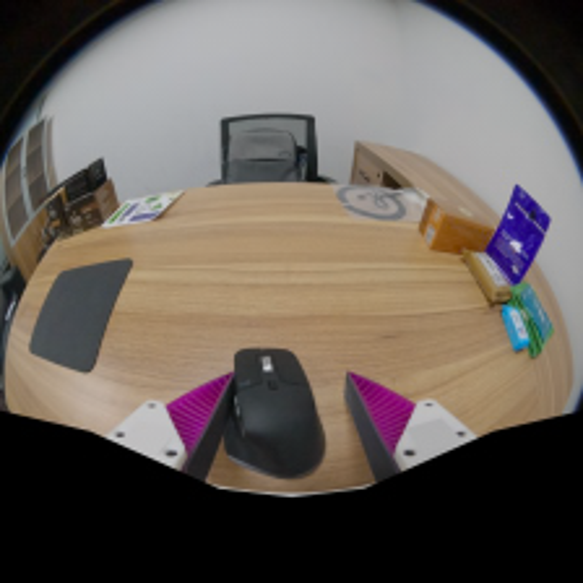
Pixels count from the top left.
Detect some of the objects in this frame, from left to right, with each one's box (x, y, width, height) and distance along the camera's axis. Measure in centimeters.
1. white green paper leaflet: [102, 190, 83, 39]; 43.5 cm
2. black office chair: [208, 115, 125, 70]; 75.7 cm
3. brown box: [419, 198, 76, 57]; 31.3 cm

